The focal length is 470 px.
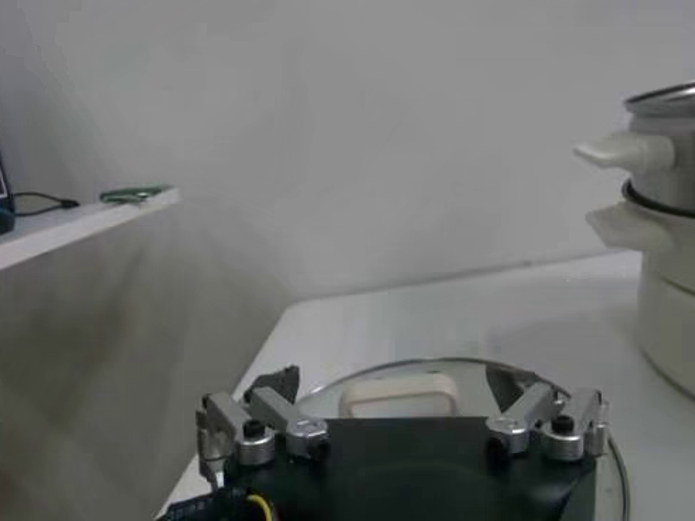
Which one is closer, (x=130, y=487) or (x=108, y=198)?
(x=108, y=198)

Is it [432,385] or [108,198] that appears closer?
[432,385]

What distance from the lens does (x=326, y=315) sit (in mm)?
655

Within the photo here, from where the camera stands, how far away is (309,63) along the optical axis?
633 mm

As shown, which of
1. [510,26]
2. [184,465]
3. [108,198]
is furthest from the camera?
[184,465]

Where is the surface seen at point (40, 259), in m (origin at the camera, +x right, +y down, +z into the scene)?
(-0.509, -0.001, 0.790)

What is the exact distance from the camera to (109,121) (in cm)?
70.2

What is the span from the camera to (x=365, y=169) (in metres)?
0.664

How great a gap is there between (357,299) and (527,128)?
13.19 inches

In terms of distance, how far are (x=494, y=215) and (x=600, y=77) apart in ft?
0.724

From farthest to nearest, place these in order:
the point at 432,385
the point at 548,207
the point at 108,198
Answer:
the point at 548,207, the point at 108,198, the point at 432,385

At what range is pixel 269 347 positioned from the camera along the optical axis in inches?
23.29

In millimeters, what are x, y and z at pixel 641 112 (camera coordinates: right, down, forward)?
(214, -108, 327)

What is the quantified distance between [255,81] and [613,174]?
1.668ft

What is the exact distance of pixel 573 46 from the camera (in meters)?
0.575

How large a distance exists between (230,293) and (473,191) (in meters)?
0.409

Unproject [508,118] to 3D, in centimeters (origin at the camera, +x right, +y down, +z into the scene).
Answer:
(21.7, -19.0, 61.4)

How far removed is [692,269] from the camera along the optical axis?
30.2 centimetres

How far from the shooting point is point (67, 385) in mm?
860

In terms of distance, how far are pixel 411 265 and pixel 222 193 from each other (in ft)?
0.992

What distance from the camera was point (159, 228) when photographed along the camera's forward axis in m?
0.740

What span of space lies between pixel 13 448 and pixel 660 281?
3.679 feet

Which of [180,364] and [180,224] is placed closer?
[180,224]
